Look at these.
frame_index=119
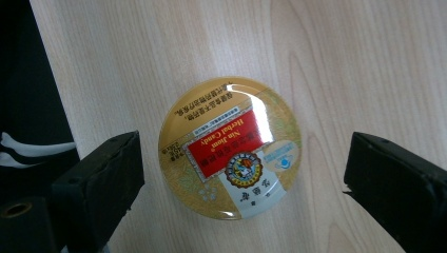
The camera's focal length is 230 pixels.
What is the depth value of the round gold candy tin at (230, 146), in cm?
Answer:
11.0
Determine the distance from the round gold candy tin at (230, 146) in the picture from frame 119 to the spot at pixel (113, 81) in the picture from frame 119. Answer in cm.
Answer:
7.6
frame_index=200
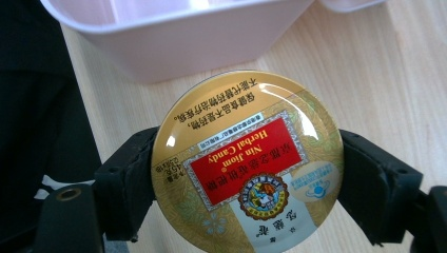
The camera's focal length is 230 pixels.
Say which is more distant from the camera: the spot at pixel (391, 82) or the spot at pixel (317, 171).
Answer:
spot at pixel (391, 82)
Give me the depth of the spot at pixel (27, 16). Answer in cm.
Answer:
24.0
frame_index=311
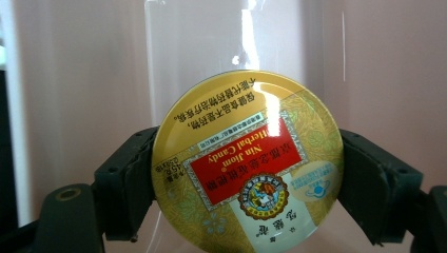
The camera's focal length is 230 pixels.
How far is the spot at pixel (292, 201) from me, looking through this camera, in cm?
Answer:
8.0
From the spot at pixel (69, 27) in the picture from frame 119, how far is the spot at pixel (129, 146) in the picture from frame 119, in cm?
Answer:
9.1
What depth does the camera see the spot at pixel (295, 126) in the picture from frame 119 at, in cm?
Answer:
11.4
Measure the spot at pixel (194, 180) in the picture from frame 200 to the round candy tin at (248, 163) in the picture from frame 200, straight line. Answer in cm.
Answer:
1.9
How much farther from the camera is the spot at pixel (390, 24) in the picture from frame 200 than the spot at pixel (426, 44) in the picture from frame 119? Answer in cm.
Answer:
12.8
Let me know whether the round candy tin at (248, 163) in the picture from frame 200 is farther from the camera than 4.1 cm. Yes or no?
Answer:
yes
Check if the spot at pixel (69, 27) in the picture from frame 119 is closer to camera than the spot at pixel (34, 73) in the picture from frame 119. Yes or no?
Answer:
yes
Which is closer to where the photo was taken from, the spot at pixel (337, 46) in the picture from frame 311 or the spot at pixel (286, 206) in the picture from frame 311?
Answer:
spot at pixel (286, 206) in the picture from frame 311
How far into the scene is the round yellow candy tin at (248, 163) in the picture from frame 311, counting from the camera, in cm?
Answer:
7.8
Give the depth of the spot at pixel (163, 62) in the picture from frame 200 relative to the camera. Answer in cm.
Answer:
17.4
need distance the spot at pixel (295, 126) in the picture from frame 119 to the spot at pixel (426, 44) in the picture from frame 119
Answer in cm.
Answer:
11.2
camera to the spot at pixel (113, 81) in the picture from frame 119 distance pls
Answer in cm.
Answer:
12.8
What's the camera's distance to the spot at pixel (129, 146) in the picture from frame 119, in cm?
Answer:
8.1
